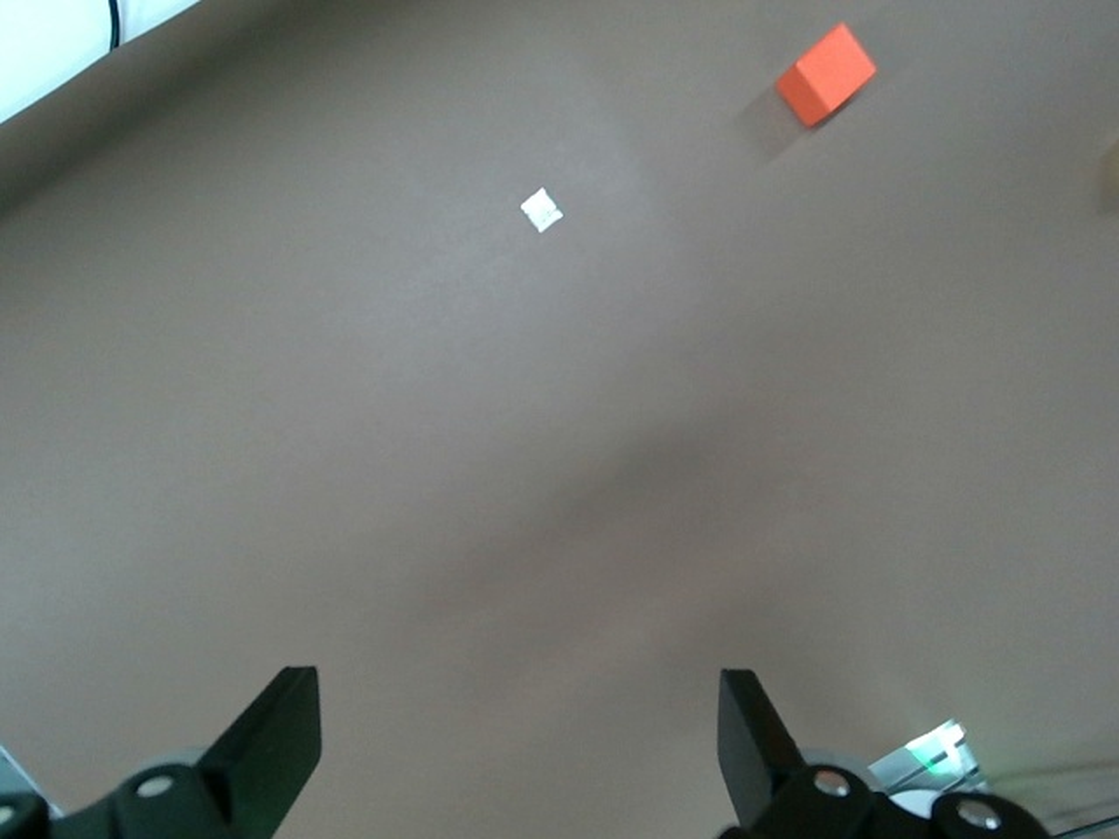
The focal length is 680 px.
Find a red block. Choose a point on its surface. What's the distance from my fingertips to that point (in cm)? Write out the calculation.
Where the fingertips would meet: pixel (522, 683), depth ≈ 16.4 cm
Red block: pixel (826, 77), depth ≈ 53.6 cm
Ahead = object depth - fingertip depth = 53.6 - 16.4 = 37.2 cm
Right of the fingertips ≈ 21.8 cm
Down from the fingertips ≈ -34.1 cm
Distance = sqrt(ahead^2 + right^2 + down^2) = sqrt(37.2^2 + 21.8^2 + (-34.1)^2) = 55.0 cm
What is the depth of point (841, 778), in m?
0.104
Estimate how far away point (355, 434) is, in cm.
60.3
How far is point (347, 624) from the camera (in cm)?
62.8
